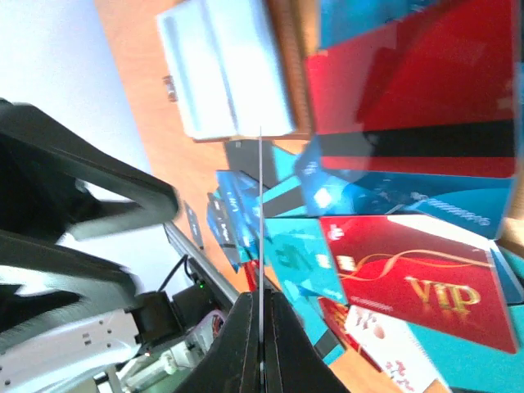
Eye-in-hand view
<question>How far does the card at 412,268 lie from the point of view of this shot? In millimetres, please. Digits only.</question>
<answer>138</answer>
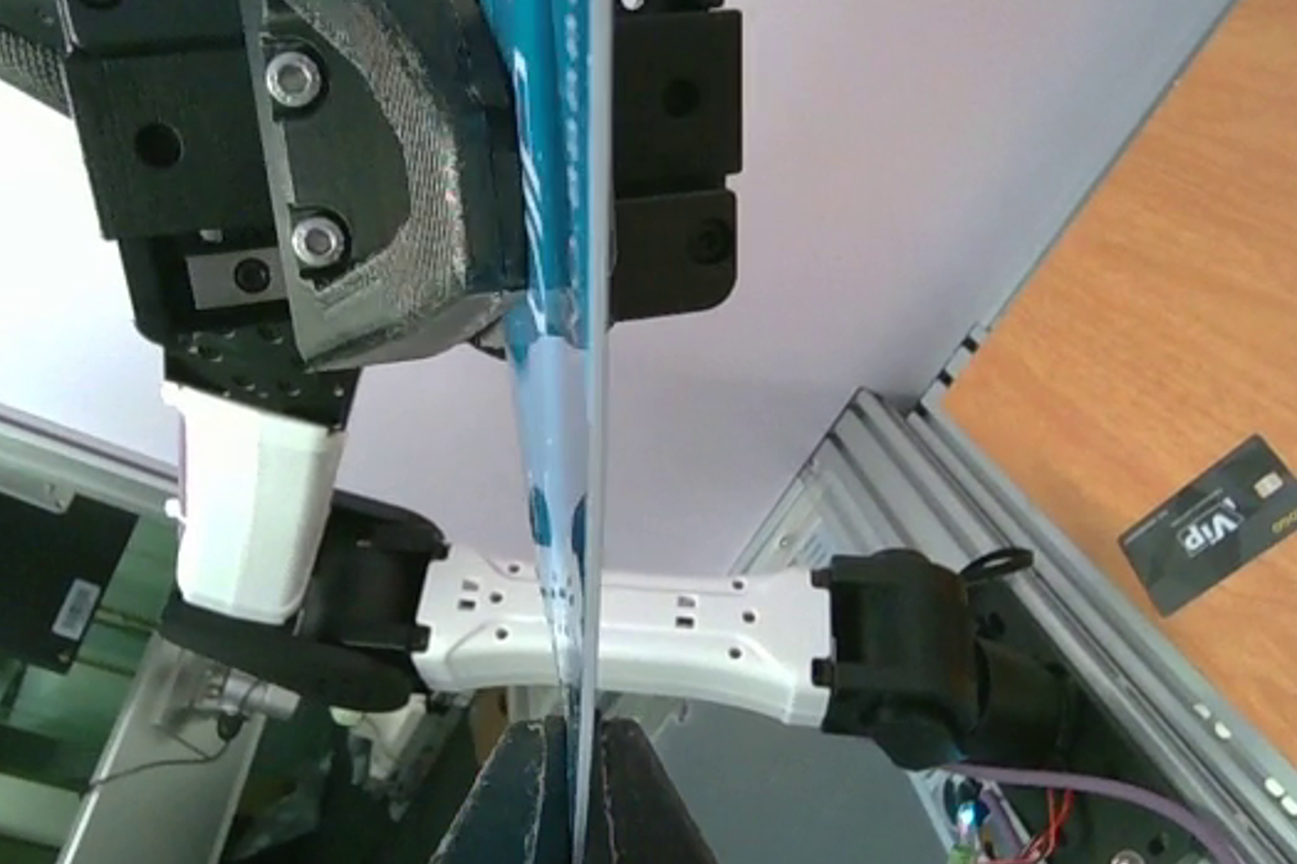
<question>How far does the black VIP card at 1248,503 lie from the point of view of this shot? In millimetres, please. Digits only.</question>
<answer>453</answer>
